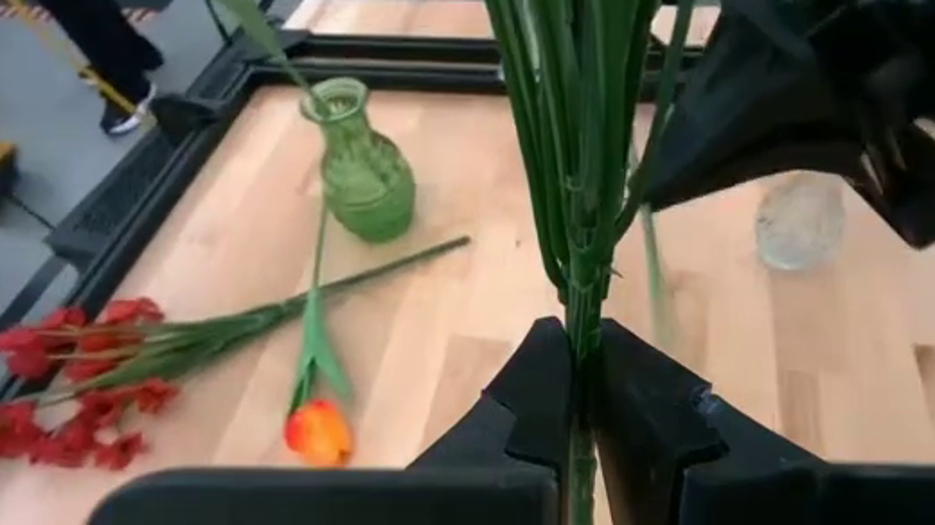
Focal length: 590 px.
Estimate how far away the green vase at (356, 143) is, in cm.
47.1
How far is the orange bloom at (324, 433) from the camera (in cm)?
36.3
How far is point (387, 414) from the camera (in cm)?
40.6
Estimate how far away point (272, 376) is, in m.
0.43
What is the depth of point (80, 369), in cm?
42.2
